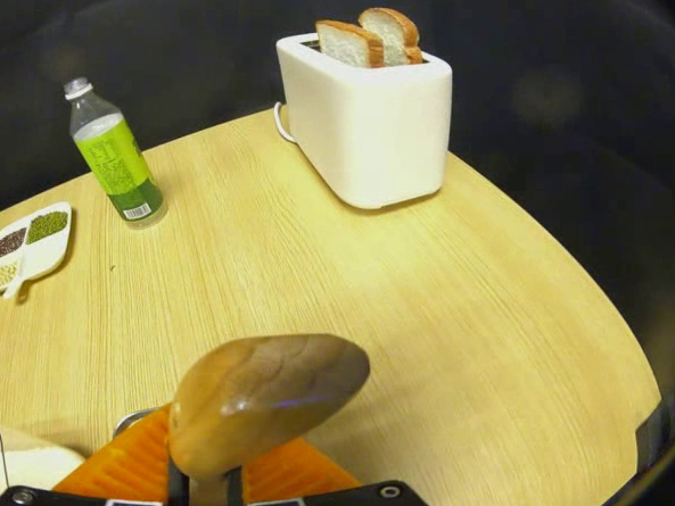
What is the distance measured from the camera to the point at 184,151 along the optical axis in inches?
20.32

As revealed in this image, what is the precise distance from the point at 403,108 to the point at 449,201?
138 millimetres

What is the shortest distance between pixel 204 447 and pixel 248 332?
21.7cm

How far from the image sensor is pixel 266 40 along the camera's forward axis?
1.701 feet

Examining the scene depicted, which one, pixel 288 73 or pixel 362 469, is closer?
pixel 362 469

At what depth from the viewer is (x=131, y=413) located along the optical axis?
22.8 centimetres

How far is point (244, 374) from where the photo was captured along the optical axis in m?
0.078

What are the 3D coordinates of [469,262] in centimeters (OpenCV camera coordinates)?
(12.5, 1.0, 32.6)

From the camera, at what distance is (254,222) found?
0.385 metres

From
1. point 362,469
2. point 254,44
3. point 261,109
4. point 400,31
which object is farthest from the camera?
point 261,109

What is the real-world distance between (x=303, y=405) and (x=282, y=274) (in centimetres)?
25.9

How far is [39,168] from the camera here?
18.57 inches

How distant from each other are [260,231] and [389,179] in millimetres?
147

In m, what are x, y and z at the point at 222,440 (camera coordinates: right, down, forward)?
(-0.024, 0.052, 0.076)

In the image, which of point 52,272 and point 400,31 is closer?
point 400,31

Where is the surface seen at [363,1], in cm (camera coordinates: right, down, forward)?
(10.4, -51.0, 53.1)

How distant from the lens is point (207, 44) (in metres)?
0.479

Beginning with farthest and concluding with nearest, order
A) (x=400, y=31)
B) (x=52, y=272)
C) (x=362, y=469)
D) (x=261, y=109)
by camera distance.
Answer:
(x=261, y=109) > (x=52, y=272) > (x=400, y=31) > (x=362, y=469)

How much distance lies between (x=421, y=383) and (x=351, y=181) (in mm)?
212

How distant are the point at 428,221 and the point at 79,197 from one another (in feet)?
1.656

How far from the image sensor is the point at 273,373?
0.079 meters

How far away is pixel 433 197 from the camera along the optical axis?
0.391 meters

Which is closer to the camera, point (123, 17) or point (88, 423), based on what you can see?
point (88, 423)
